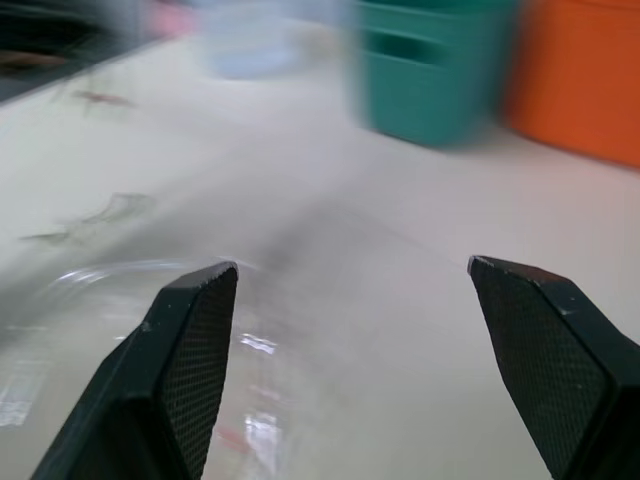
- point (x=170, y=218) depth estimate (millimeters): 405
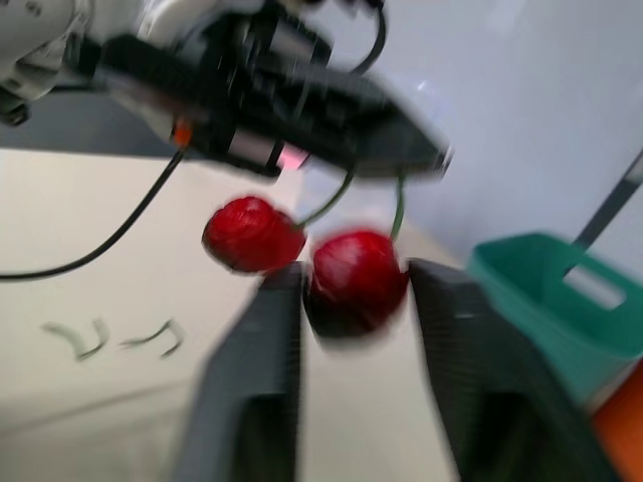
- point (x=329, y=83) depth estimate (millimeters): 113
